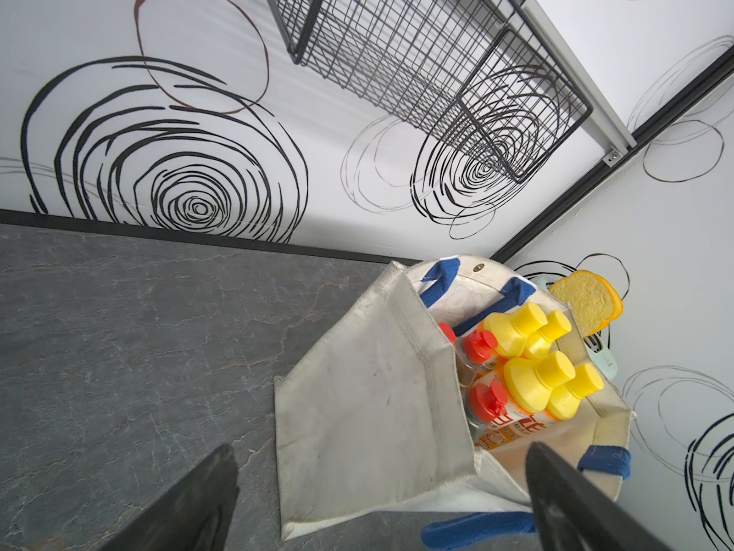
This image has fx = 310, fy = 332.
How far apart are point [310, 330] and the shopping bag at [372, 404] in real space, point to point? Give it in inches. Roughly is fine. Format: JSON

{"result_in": 9}

